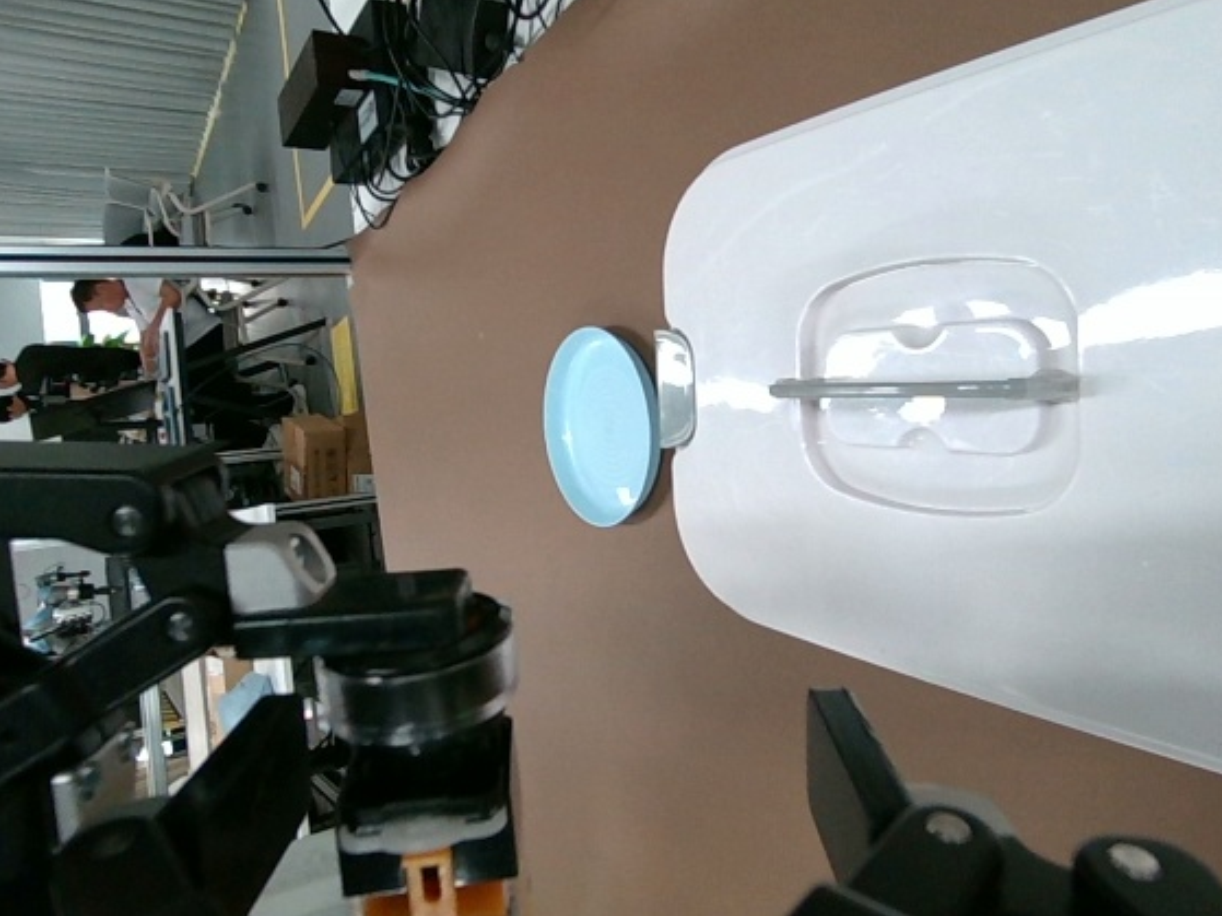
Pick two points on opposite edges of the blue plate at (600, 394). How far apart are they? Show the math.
Real size ≈ 17.9 cm
Edge pixels: (602, 331), (602, 525)
Size in the image = 525 − 331 = 194 px
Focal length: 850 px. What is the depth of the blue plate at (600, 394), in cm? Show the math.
Distance = focal length × real size ÷ size in the image = 850 × 17.9 ÷ 194 = 78.4 cm
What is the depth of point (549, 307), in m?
0.87
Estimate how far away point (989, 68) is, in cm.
29.5
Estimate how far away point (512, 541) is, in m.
0.98
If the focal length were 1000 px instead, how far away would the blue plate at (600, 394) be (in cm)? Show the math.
Distance = focal length × real size ÷ size in the image = 1000 × 17.9 ÷ 194 = 92.3 cm
